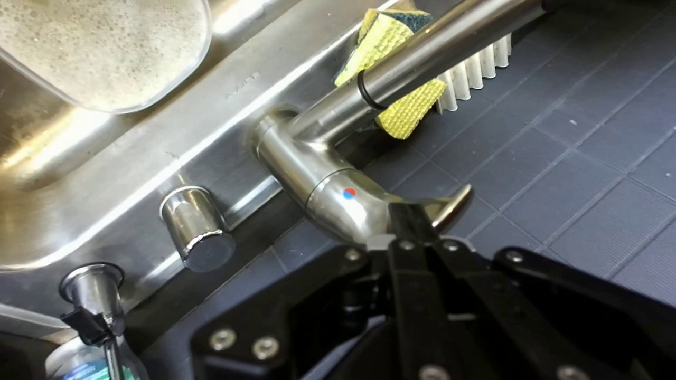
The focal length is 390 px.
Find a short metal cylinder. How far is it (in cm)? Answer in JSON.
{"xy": [195, 227], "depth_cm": 30.3}
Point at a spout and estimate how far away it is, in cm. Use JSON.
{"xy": [422, 55], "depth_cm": 22.0}
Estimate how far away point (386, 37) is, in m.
0.307
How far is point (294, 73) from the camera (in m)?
0.334
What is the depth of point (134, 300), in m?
0.379
